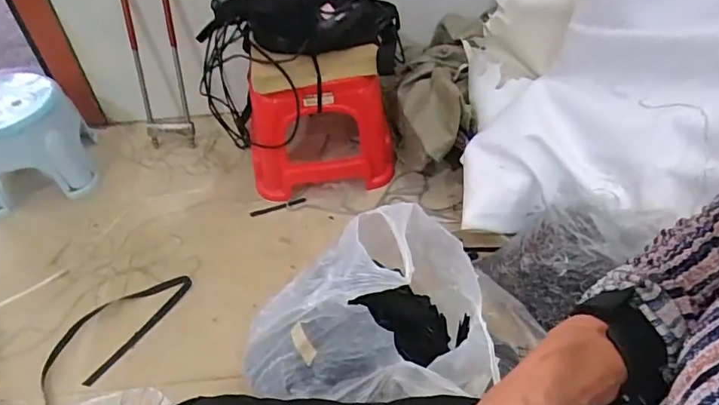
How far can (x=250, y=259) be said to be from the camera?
1023mm

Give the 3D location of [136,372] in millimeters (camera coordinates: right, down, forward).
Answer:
(-384, 293, 862)

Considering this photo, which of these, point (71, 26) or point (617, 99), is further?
point (71, 26)

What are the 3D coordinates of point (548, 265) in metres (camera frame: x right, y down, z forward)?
(0.302, 0.101, 0.816)

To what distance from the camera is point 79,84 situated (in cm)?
127.8

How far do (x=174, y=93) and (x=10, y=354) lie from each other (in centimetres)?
71.8

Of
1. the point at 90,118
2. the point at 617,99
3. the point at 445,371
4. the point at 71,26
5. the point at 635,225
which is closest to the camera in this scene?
the point at 445,371

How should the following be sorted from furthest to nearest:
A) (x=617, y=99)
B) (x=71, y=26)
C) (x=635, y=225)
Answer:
(x=71, y=26) > (x=617, y=99) > (x=635, y=225)

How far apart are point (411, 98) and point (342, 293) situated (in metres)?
0.621

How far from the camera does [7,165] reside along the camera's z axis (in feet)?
3.535

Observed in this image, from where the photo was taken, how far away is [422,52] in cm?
124.8

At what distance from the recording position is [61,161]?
3.669 feet

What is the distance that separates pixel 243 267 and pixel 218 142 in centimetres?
38.8

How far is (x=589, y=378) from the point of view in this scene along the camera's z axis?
27.8 centimetres

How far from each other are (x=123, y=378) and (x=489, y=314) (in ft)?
2.065

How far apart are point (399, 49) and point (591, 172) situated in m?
0.483

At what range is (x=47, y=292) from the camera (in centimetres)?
97.9

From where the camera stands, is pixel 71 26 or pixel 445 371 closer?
pixel 445 371

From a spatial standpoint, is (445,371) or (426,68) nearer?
(445,371)

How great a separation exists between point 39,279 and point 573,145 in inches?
42.16

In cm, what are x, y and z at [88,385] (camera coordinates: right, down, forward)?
(-46.0, 31.0, 84.8)

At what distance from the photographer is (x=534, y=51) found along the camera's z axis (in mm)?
1111

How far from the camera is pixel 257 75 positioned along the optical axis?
3.171 ft
